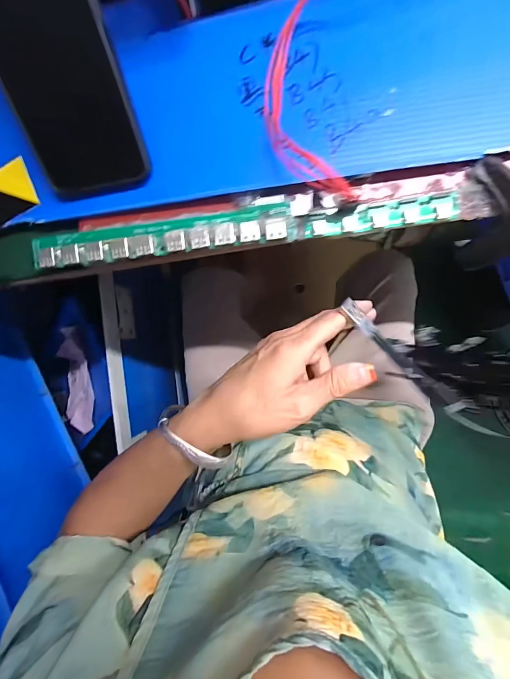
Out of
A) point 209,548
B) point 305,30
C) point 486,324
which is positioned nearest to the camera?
point 305,30

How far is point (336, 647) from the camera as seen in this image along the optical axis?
15.1 cm

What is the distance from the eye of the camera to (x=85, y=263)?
0.25m

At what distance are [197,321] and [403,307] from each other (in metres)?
0.35

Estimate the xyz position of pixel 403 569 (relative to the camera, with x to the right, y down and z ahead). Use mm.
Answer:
(101, 157, 228)

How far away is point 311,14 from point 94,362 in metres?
0.59

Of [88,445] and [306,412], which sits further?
[88,445]

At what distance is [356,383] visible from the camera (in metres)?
0.21

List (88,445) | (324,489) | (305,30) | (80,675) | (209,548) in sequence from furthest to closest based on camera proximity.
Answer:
(88,445)
(324,489)
(209,548)
(305,30)
(80,675)

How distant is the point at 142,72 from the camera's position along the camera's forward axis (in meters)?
0.24

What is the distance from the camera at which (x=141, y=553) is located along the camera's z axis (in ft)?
0.78

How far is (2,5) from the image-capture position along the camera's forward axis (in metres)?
0.21

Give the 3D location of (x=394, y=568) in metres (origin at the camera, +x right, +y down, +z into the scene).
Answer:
(0.096, 0.158, 0.230)

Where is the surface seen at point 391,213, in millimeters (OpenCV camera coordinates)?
(91, -84, 223)

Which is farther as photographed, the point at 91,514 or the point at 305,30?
the point at 91,514

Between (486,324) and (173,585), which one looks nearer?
(173,585)

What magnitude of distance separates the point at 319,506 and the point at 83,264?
27.7 centimetres

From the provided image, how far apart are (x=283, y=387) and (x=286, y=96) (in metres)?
0.19

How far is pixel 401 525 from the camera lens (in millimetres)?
268

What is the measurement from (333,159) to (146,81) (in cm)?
15.5

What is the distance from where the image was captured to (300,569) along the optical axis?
21.4 centimetres

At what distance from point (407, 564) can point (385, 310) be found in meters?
0.39

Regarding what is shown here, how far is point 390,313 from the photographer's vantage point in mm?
551
